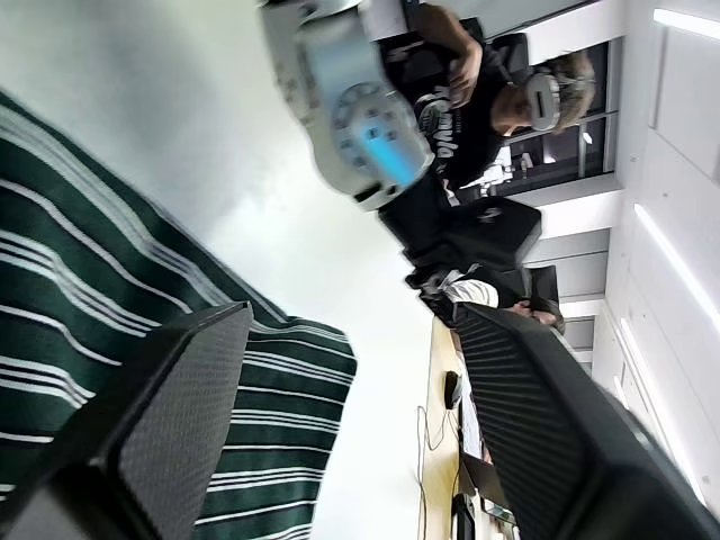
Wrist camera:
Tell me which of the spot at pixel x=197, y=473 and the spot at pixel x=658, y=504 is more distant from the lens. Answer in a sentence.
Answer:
Ranking the spot at pixel x=197, y=473 and the spot at pixel x=658, y=504 by depth, the farther comes out as the spot at pixel x=197, y=473.
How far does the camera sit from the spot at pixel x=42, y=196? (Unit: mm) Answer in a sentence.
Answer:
The distance between the lens and the spot at pixel x=42, y=196 is 151 mm.
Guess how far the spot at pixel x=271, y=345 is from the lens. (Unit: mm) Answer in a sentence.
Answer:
The distance between the lens and the spot at pixel x=271, y=345 is 277 mm.
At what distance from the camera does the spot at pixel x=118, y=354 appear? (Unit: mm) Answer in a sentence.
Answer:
The camera is separated from the spot at pixel x=118, y=354 by 176 mm.
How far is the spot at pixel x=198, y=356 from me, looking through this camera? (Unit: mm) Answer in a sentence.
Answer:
The camera sees the spot at pixel x=198, y=356 at a depth of 72 mm.
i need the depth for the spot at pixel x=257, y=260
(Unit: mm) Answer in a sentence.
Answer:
The spot at pixel x=257, y=260 has a depth from the camera of 280 mm.
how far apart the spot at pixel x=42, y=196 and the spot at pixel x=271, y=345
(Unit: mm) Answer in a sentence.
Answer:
Measured point to point, the spot at pixel x=42, y=196 and the spot at pixel x=271, y=345 are 168 mm apart.
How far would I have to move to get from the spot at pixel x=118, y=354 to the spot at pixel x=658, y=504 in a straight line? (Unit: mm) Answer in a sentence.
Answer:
The spot at pixel x=118, y=354 and the spot at pixel x=658, y=504 are 209 mm apart.
